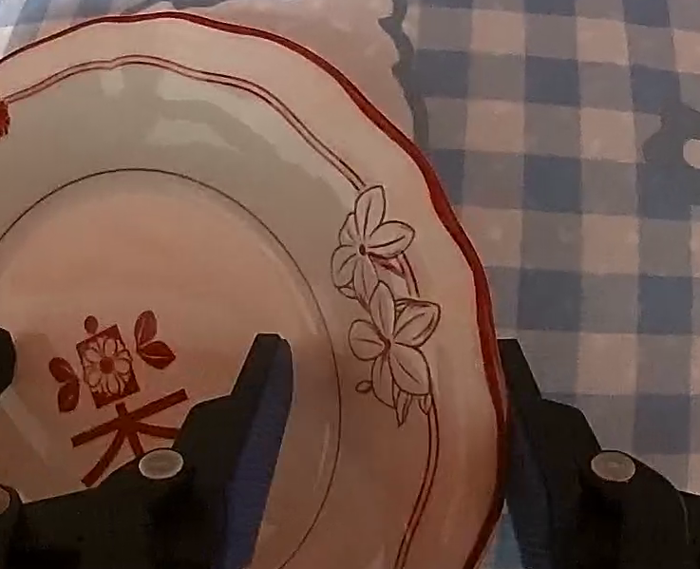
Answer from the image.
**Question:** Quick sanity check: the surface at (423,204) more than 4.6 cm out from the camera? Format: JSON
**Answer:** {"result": true}

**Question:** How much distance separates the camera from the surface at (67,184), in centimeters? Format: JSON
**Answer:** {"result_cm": 13.8}

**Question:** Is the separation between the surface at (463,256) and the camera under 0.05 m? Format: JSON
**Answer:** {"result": false}

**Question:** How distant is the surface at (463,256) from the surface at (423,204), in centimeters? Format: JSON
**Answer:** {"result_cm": 1.2}

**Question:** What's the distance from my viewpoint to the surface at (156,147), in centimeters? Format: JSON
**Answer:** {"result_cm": 13.2}

